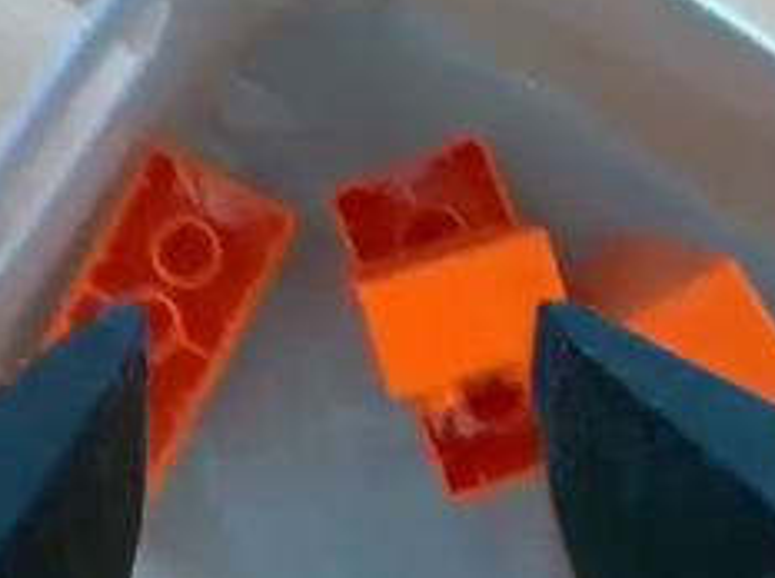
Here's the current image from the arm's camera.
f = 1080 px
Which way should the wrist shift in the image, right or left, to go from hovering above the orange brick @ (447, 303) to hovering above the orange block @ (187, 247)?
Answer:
left
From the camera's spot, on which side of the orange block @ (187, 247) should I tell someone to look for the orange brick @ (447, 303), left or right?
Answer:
right
